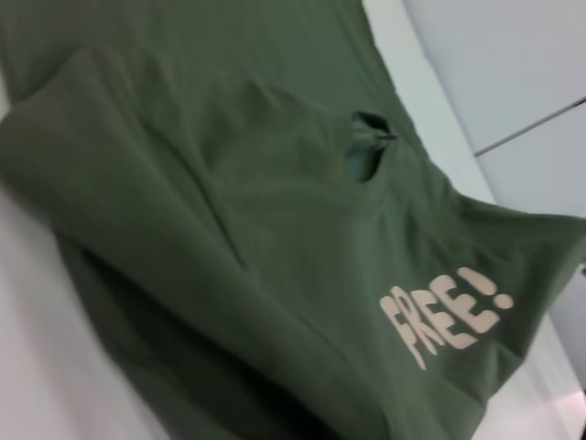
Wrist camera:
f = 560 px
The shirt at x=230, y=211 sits 26.8 centimeters from the camera.
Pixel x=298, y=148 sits 35.3 centimeters from the camera.
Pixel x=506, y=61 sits 88.6 centimeters from the camera.
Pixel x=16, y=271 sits 17.5 centimeters from the camera.
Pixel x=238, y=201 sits 28.0 centimeters from the camera.
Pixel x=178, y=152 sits 25.5 centimeters from the camera.
